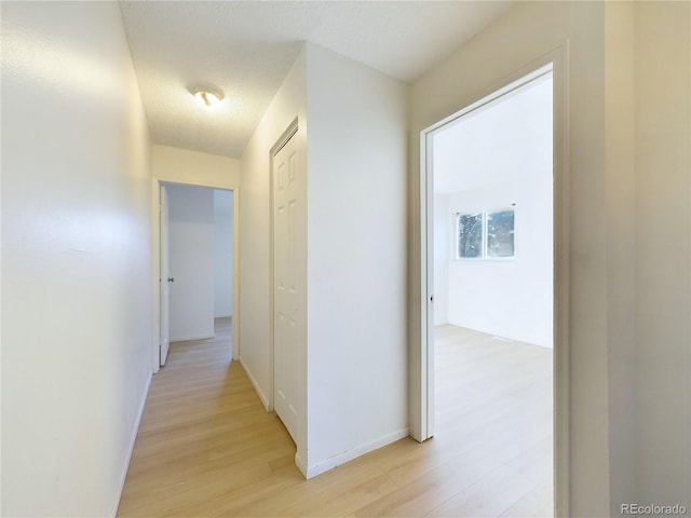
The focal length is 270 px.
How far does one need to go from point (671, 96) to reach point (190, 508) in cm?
276

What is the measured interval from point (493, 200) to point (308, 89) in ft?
13.2

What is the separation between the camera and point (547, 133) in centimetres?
263

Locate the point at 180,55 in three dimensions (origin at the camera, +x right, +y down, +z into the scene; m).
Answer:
(-1.01, -1.25, 1.67)

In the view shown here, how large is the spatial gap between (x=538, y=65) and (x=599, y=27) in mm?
214

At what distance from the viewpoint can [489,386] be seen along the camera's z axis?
2643 millimetres

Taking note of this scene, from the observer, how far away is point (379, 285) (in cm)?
180

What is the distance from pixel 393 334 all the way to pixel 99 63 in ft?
6.58

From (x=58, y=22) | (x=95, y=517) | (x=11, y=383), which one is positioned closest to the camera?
(x=11, y=383)

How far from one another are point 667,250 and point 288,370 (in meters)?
2.04

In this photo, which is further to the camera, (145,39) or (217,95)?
(217,95)

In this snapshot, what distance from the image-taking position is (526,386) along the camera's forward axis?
2.65 m

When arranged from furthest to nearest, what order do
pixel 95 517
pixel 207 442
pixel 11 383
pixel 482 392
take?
pixel 482 392 → pixel 207 442 → pixel 95 517 → pixel 11 383

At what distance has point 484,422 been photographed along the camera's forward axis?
207 centimetres

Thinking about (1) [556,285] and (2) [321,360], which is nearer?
(1) [556,285]

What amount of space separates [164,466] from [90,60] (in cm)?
205

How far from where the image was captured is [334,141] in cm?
162

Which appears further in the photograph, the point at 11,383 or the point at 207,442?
the point at 207,442

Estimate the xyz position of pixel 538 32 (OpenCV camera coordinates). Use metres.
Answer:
(0.88, -1.03, 1.23)

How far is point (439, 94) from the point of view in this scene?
1703 mm

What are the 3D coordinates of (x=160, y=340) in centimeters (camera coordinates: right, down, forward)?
(-210, 92, 306)

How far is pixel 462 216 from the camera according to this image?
5094mm

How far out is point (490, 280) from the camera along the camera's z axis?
4586 millimetres
